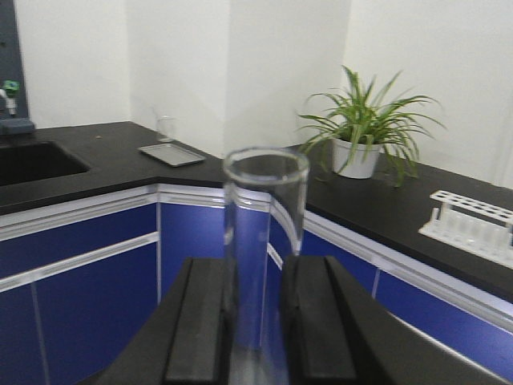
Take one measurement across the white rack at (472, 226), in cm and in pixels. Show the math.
True size ≈ 12.3 cm
Edge pixels: (465, 250), (481, 202)
Size in the image = √((481 - 465)² + (250 - 202)²) = 51 px
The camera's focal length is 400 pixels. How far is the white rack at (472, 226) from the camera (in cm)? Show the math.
Depth = focal length · true size / size in the image = 400 · 12.3 / 51 = 96.5 cm
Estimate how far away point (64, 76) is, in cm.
166.3
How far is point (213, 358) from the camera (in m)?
0.074
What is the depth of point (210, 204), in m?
1.297
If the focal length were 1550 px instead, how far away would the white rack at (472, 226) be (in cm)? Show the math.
Depth = focal length · true size / size in the image = 1550 · 12.3 / 51 = 373.8 cm
